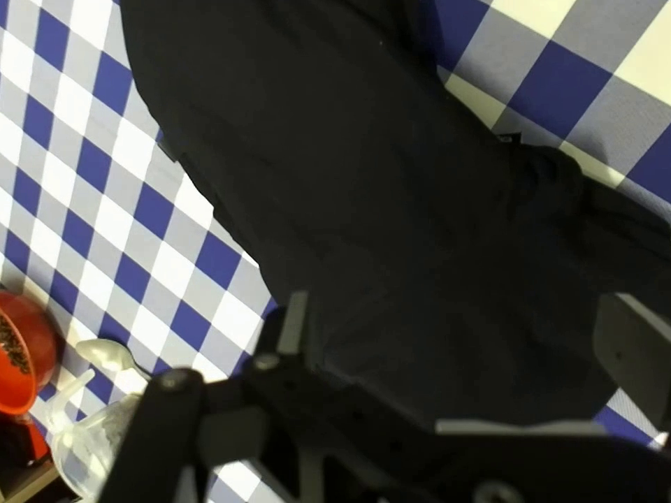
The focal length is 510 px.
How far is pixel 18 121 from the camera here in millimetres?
569

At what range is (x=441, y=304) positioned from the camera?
0.347 meters

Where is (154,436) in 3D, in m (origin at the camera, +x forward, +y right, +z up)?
(0.091, -0.032, -0.032)

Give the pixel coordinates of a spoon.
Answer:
(107, 354)

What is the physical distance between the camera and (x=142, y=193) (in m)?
0.514

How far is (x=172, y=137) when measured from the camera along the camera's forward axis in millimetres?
439

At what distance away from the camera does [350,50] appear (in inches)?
13.27

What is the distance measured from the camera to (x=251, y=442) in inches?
4.47

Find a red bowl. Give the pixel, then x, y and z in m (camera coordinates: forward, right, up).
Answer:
[0,349], at (0.700, -0.444, -0.131)

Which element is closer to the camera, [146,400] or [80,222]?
[146,400]

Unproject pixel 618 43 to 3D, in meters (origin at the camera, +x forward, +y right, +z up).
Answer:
(0.285, 0.160, 0.118)

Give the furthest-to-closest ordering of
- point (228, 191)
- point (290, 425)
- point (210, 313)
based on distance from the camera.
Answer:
point (210, 313), point (228, 191), point (290, 425)

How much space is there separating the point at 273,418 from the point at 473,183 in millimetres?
243

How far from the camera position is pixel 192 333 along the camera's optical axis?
0.541 meters

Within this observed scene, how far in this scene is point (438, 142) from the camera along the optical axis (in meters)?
0.321

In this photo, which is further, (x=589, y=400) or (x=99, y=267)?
(x=99, y=267)

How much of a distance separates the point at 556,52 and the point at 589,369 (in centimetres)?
20.0

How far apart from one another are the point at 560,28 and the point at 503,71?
0.038 meters
